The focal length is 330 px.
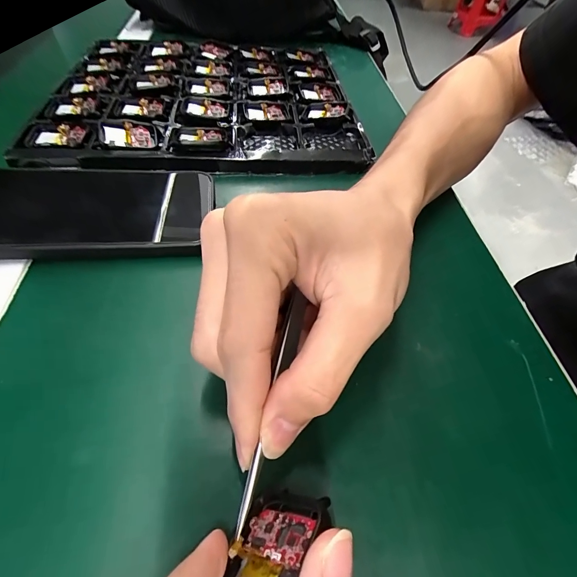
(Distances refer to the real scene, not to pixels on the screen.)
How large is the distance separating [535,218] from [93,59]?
162.0 centimetres

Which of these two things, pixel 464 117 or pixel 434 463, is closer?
pixel 434 463

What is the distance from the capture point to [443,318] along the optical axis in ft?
0.629

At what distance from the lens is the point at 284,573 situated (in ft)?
0.321

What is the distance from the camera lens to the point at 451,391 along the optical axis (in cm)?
16.4

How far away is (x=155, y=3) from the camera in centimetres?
46.9

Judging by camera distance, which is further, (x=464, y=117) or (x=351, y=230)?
(x=464, y=117)

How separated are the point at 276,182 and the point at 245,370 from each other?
0.647ft

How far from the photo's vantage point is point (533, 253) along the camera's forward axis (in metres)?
1.322

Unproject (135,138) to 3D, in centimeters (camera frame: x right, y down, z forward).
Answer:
(-12.7, -12.4, 27.7)

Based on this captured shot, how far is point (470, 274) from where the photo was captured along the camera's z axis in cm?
21.8

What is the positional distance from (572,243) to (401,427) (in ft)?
5.136

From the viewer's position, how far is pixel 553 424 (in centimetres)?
15.8

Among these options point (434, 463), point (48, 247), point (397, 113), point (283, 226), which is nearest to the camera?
point (283, 226)

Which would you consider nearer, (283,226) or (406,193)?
(283,226)

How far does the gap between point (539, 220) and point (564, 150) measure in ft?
1.693

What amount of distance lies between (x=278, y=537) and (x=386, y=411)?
0.073 meters

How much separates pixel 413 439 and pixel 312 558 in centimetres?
7.9

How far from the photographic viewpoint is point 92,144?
0.861ft

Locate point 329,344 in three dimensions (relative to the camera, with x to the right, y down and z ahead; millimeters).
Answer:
(15, 21, 121)

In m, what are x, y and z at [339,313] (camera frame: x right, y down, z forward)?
(0.019, 0.009, 0.124)

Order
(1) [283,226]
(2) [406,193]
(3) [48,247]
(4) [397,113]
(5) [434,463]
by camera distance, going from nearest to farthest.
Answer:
(1) [283,226] < (5) [434,463] < (2) [406,193] < (3) [48,247] < (4) [397,113]

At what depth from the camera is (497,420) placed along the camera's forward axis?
15.6cm
